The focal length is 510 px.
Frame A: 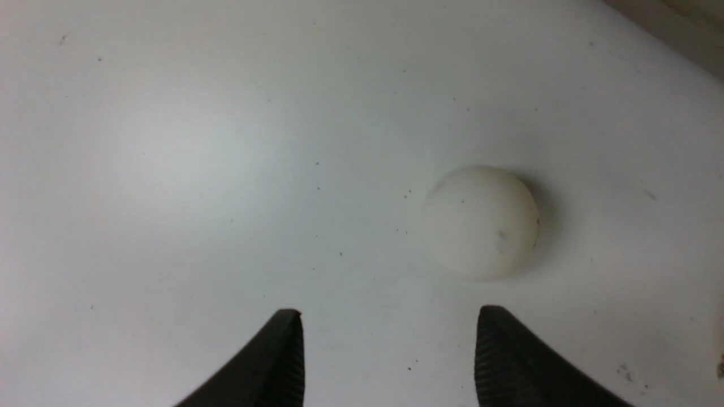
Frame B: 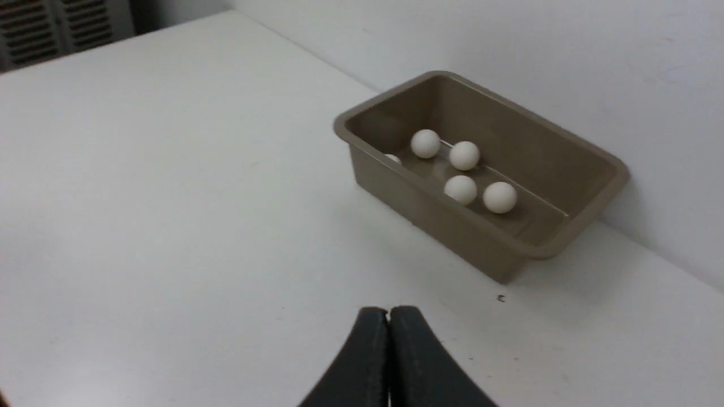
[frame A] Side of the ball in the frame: right.
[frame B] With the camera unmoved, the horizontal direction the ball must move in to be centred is left.
